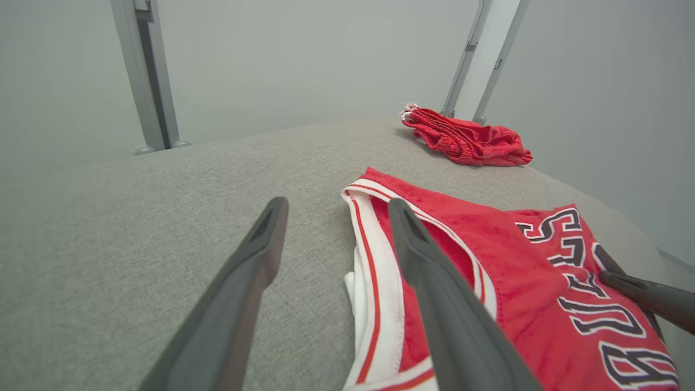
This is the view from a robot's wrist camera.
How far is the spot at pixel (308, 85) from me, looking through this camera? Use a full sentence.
Along the camera's viewing axis, the spot at pixel (308, 85) is 70.6 cm out.
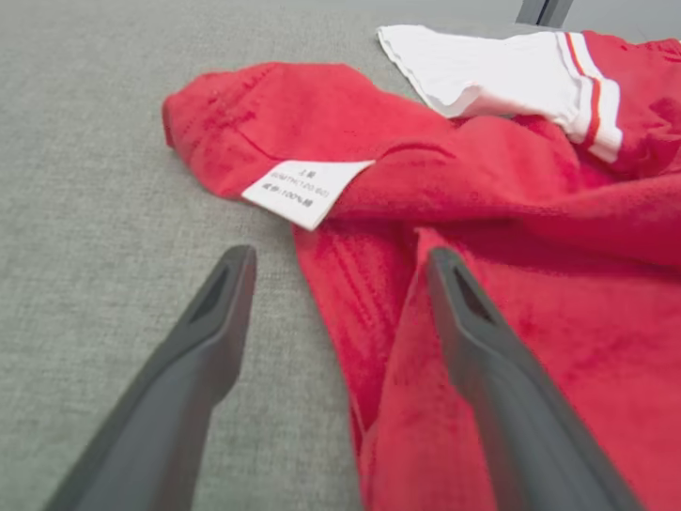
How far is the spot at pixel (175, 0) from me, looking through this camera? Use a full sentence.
Along the camera's viewing axis, the spot at pixel (175, 0) is 28.6 cm out.
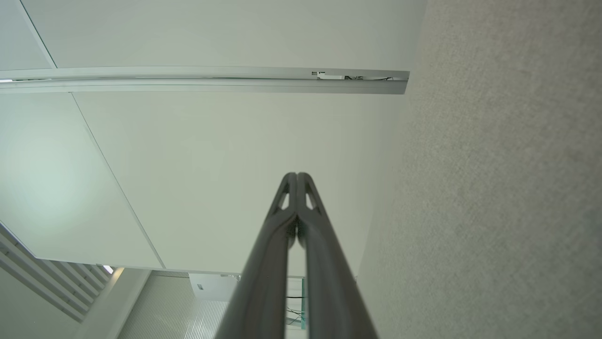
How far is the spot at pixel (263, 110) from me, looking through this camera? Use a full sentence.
Along the camera's viewing axis, the spot at pixel (263, 110) is 71.5 cm out.
